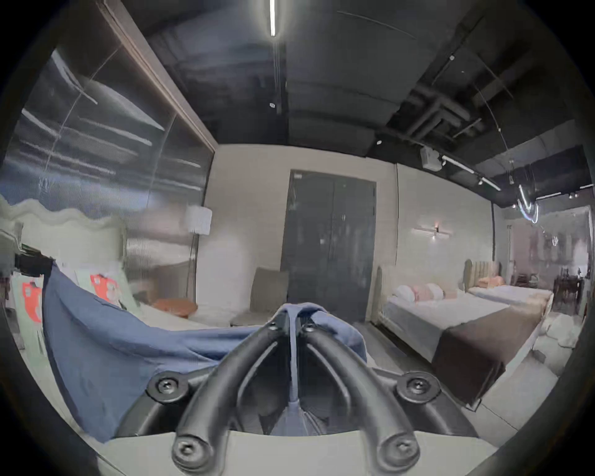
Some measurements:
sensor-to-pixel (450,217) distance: 2.7m
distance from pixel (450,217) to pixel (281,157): 3.5m
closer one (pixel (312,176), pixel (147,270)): pixel (147,270)
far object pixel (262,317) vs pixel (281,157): pixel (281,157)
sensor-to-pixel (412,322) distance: 1.6m
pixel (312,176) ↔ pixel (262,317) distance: 2.2m
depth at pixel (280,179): 2.7m
